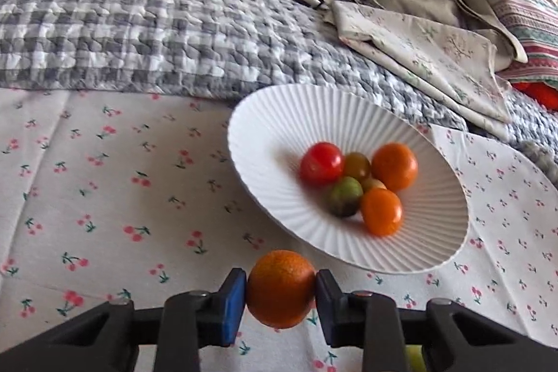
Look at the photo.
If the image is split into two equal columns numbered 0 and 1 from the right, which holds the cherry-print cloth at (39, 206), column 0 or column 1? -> Column 1.
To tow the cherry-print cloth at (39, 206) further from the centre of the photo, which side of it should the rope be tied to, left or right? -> Left.
